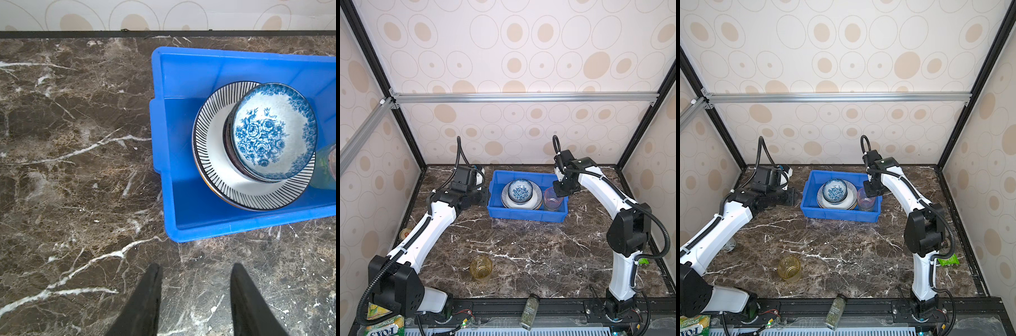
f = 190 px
**left or right for the striped-rim plate near (216, 162)**
right

**How far ahead of your fingertips is the striped-rim plate near (216, 162), counting only the way the gripper faces? Answer in centimetres.**
approximately 21.0 centimetres

**need to line the fingers up with the green tumbler near (328, 165), which way, left or right?**
right

**left or right of the jaws: the blue floral bowl near (269, 131)**
right

**How much up-down offset separates the blue floral bowl near (269, 131) from the TCP's approach line in the tool frame? Answer in centimetres.**
up: 0.6 centimetres

